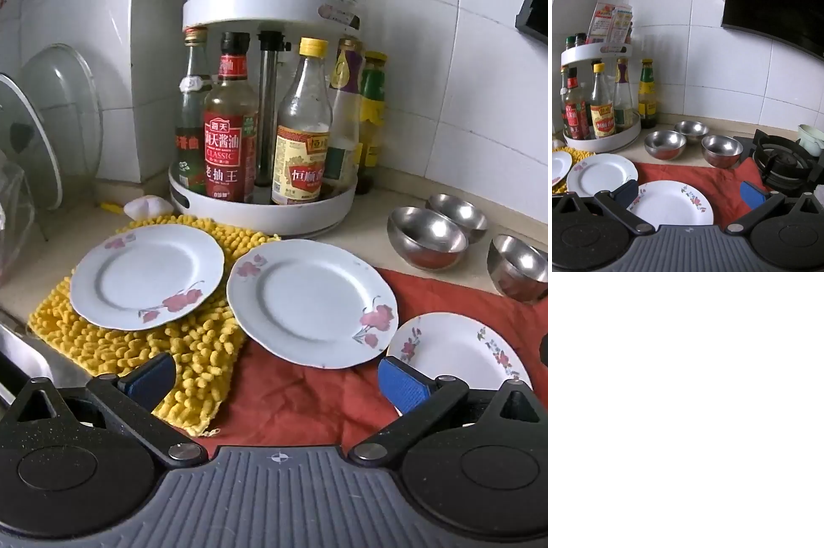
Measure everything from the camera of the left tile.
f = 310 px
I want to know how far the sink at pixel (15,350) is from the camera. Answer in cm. 24.6
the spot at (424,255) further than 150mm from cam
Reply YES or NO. YES
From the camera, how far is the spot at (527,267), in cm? 35.9
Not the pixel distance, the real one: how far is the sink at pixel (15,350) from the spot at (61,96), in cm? 33.8
